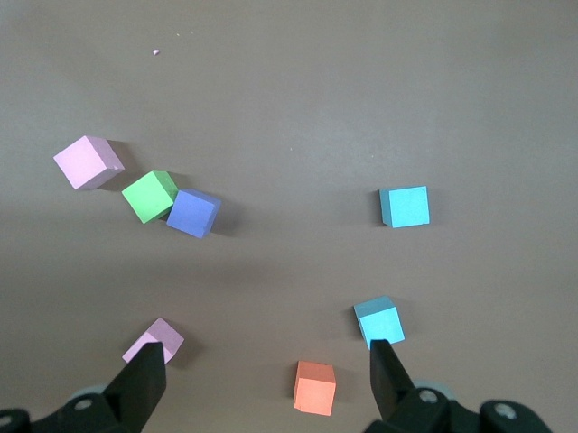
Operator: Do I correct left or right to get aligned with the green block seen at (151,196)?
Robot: Left
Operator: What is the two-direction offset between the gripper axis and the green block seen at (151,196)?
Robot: Left by 0.203 metres / up by 0.049 metres
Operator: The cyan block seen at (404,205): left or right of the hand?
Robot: Right
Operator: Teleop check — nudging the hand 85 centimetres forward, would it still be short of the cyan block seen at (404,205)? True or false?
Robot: False
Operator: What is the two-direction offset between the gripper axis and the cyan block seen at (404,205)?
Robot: Right by 0.188 metres / up by 0.036 metres
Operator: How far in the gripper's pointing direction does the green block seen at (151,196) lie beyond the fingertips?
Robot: 0.388 metres
